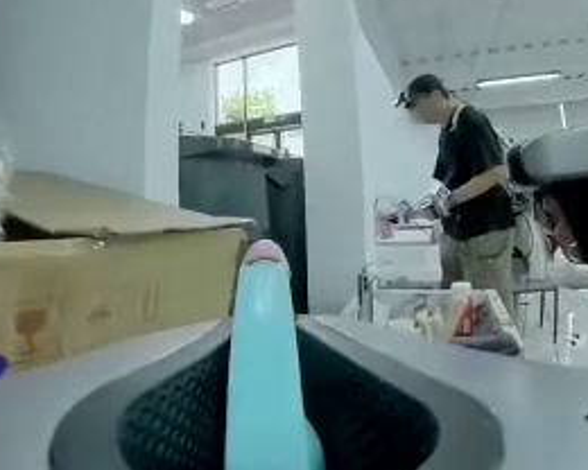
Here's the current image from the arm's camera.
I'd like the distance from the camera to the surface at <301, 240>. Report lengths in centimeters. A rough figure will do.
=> Somewhere near 156 cm.
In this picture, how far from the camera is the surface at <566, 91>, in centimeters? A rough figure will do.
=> Around 415 cm.
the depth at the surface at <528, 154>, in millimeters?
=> 156 mm from the camera.
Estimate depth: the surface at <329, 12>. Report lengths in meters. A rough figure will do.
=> It's 1.27 m away.
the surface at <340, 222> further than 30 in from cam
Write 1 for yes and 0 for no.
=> 1
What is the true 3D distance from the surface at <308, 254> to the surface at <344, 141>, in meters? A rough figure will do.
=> It comes to 0.48 m.
